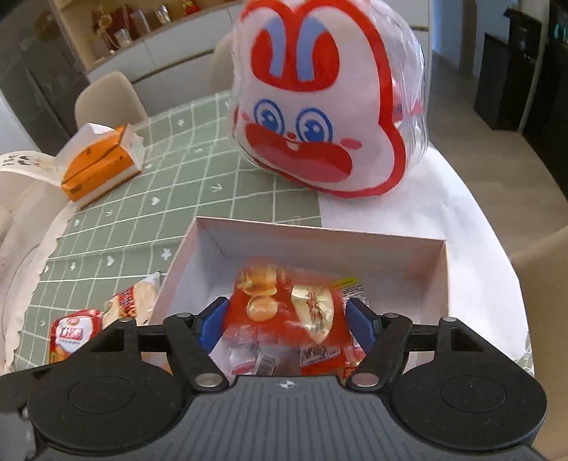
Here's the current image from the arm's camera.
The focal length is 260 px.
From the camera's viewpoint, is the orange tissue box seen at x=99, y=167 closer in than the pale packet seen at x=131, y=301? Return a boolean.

false

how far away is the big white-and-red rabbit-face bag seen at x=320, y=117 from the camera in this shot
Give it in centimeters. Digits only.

20.6

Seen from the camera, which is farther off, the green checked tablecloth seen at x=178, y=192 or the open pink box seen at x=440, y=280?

green checked tablecloth

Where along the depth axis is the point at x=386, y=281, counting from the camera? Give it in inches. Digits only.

8.2

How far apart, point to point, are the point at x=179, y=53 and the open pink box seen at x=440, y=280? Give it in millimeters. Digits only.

1294

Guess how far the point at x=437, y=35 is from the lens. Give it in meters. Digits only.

1.950

